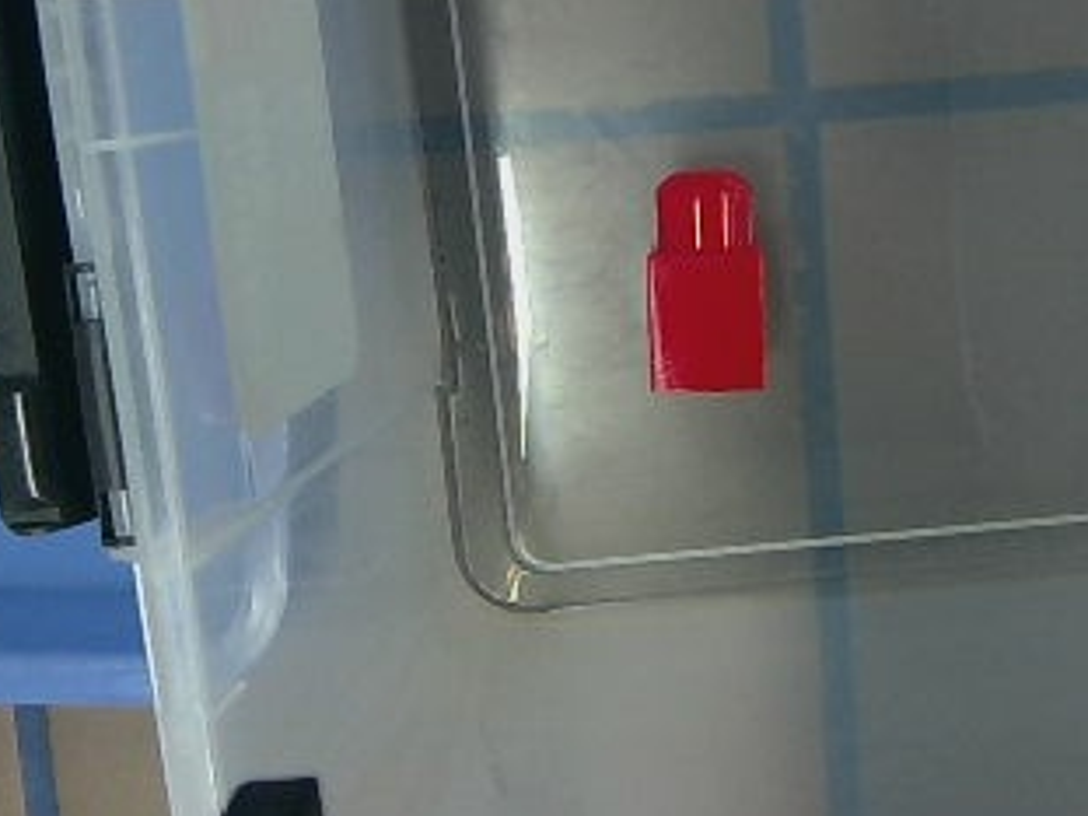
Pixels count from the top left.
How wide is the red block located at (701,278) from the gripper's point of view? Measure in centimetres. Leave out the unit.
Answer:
3.0
